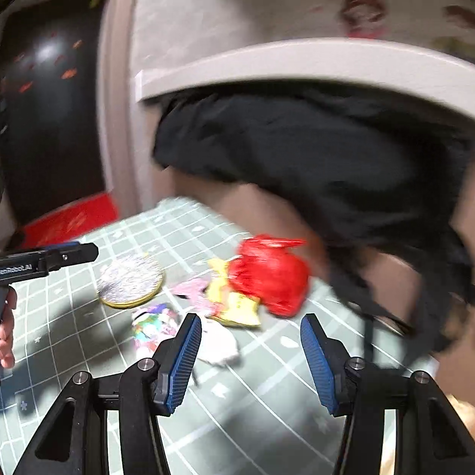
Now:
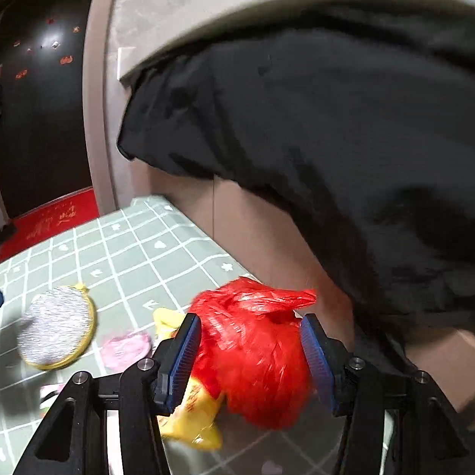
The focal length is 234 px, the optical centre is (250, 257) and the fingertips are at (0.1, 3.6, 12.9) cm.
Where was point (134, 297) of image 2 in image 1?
[189, 258]
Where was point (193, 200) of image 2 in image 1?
[219, 197]
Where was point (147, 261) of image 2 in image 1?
[193, 238]
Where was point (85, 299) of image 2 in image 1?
[153, 261]
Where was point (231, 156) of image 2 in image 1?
[250, 168]
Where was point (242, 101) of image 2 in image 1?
[258, 139]
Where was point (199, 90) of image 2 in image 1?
[225, 124]
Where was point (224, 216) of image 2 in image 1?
[245, 205]
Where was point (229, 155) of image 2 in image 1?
[249, 167]
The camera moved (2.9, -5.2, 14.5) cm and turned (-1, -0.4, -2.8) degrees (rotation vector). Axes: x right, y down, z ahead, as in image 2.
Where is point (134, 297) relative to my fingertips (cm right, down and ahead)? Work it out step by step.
Match in image 1: (189, 258)
Lens distortion: too large to triangulate
Estimated depth ≈ 23.2 cm
Right of the camera ≈ -12.7 cm
Down from the camera ≈ 4.4 cm
Offset = (right, down, depth) − fingertips = (-12.7, 4.4, 23.2) − (0.1, 3.6, 12.9) = (-12.8, 0.8, 10.3) cm
Is that point where the fingertips would close? no
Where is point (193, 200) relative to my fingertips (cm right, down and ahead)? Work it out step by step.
Match in image 1: (219, 197)
Lens distortion: small
Without the rotation = (219, 197) rotated by (1, 0.4, 2.8) degrees = (224, 191)
Disparity in x = 224 − 193 = 31 px
Pixels from centre = 224 − 250 = -26 px
Depth = (focal length × move right − pixels from centre × move ahead) / disparity = (234 × 2.9 − (-26) × 14.5) / 31 = (678.6 − (-377)) / 31 = 1055.6 / 31 = 34.1 cm
Right of the camera ≈ -8.7 cm
Down from the camera ≈ -8.7 cm
Offset = (right, down, depth) − fingertips = (-8.7, -8.7, 34.1) − (0.1, 3.6, 12.9) = (-8.8, -12.3, 21.2) cm
Is that point where the fingertips would close? no
